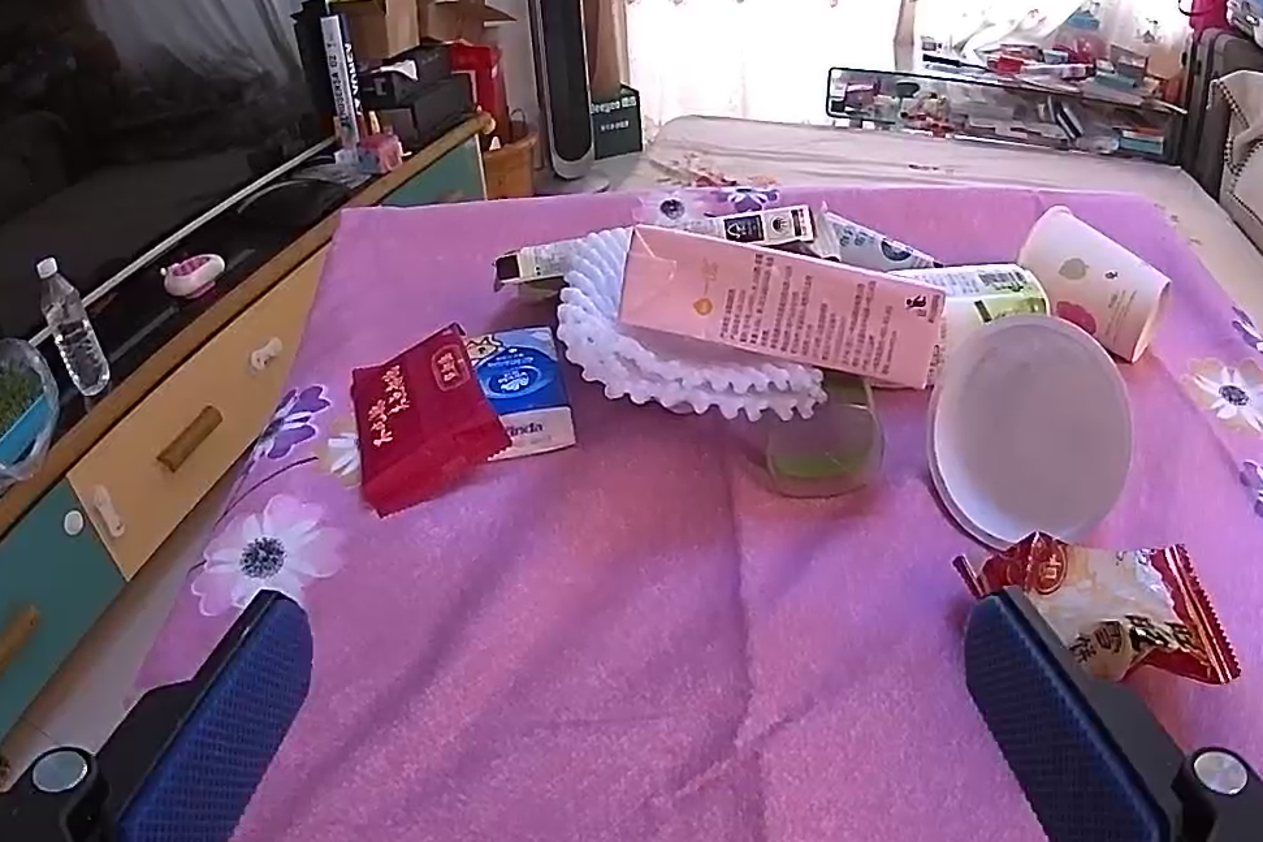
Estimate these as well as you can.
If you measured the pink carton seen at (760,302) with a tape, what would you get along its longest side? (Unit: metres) 0.127
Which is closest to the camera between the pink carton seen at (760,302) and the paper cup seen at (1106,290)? pink carton
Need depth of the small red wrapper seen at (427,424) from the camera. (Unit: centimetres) 37.2
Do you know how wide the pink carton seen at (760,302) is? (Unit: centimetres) 4.2
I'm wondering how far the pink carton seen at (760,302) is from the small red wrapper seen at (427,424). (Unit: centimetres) 16.7
